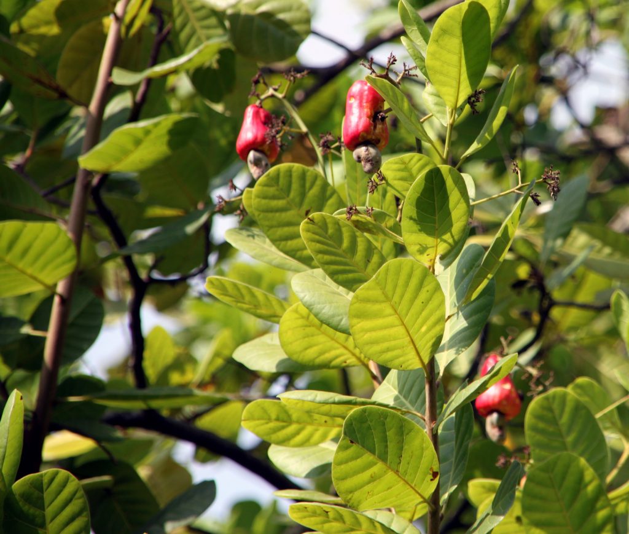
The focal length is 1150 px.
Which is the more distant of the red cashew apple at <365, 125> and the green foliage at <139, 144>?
green foliage
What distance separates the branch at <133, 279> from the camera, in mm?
1478
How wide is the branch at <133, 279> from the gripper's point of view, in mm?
17
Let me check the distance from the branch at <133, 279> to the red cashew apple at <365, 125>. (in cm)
52.4
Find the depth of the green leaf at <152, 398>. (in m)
1.303
